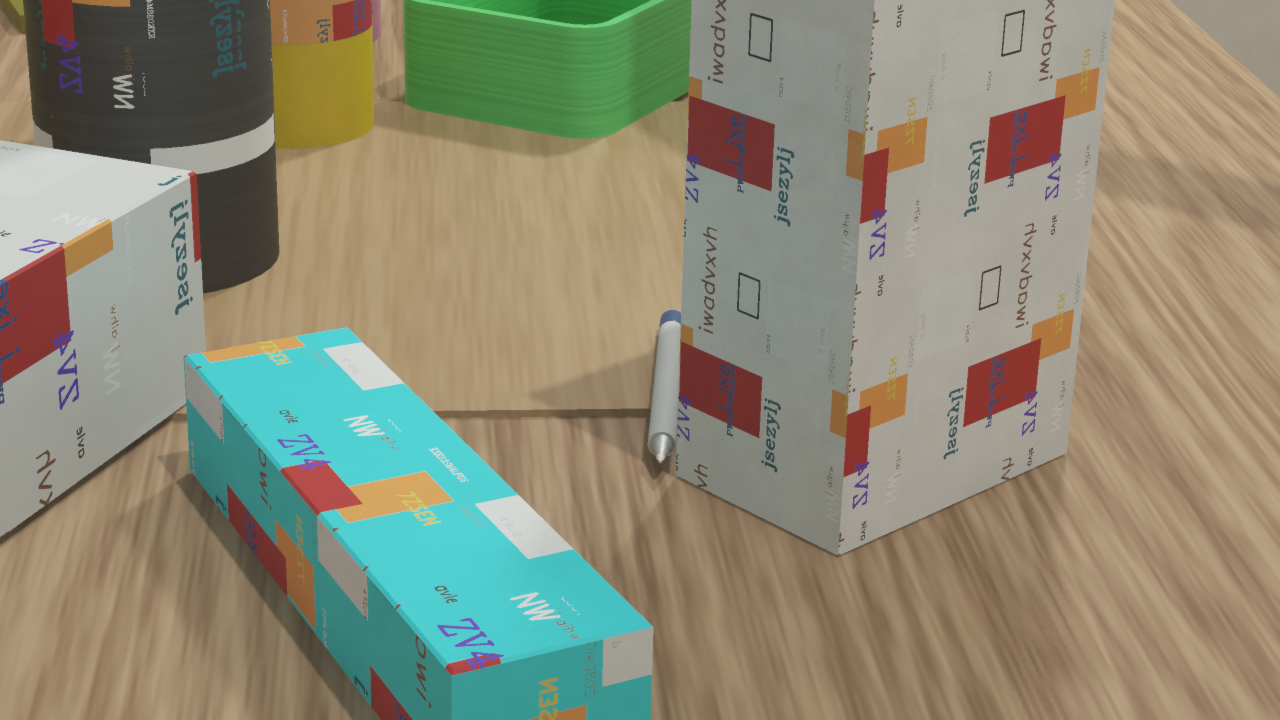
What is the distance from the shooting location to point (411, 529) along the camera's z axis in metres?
0.539

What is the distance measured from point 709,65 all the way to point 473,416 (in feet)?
0.456

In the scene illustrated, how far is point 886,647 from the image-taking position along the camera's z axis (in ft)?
1.853

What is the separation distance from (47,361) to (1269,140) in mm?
521

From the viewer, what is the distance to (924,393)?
1.996ft

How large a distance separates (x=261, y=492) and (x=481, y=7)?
43.3 centimetres

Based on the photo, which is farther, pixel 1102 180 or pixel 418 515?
pixel 1102 180

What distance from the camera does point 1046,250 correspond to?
24.64 inches

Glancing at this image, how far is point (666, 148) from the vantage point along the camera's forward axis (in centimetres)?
89.6

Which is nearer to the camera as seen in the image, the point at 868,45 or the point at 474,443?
the point at 868,45

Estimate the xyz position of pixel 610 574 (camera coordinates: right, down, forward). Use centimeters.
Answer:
(-0.7, 5.4, 59.4)

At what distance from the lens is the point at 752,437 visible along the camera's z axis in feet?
2.026

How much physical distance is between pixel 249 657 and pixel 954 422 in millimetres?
194

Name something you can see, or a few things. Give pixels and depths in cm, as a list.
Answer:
- box [406, 542]: 53.3 cm

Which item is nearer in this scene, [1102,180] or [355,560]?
[355,560]

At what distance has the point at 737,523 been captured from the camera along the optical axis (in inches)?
24.46

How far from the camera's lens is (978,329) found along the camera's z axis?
24.24 inches

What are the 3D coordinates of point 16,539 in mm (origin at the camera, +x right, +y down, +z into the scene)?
(-159, 46, 604)
